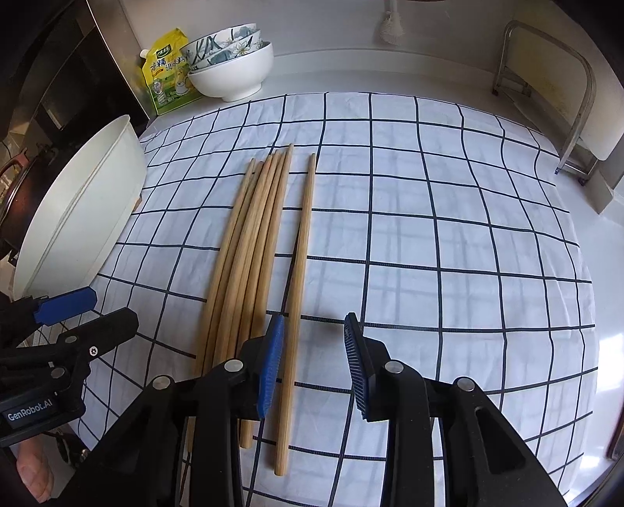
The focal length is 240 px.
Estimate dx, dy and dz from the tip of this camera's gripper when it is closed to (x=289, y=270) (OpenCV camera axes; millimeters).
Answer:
(-16, -34, 22)

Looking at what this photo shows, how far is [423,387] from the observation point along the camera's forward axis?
2.54 inches

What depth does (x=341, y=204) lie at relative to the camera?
0.168 m

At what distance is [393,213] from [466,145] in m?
0.125

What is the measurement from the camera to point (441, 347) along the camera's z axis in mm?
116

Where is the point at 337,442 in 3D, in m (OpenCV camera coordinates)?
(0.013, 0.095, 0.103)

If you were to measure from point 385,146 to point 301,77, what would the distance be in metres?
0.247

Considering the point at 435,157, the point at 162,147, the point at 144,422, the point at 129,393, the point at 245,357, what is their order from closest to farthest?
the point at 144,422, the point at 245,357, the point at 129,393, the point at 435,157, the point at 162,147

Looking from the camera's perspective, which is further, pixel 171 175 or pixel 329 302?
pixel 171 175

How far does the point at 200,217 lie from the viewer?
18.3cm

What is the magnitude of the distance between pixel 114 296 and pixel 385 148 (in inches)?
11.18

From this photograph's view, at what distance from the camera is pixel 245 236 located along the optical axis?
0.157 meters

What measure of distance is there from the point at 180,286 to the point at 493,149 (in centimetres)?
31.0

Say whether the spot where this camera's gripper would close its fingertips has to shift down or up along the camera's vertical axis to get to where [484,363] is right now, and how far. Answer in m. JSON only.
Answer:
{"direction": "down", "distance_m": 0.021}

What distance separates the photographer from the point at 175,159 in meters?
0.237

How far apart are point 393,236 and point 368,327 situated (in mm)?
62

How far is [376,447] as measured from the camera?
3.87 inches

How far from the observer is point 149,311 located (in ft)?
0.499

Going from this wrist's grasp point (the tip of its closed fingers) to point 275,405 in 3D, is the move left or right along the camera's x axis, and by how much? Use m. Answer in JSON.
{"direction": "left", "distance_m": 0.022}

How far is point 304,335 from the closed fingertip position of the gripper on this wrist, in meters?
0.007

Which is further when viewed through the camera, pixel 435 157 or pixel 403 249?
pixel 435 157

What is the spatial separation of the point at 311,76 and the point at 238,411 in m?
0.425

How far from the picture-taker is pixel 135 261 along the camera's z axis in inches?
6.98

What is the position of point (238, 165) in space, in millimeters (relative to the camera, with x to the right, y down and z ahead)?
(-71, -96, 207)

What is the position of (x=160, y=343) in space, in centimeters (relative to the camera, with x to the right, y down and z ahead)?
(-10.9, 5.5, 14.0)

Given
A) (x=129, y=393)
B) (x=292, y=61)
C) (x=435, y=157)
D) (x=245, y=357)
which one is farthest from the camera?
(x=292, y=61)

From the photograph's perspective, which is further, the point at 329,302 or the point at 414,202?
the point at 414,202
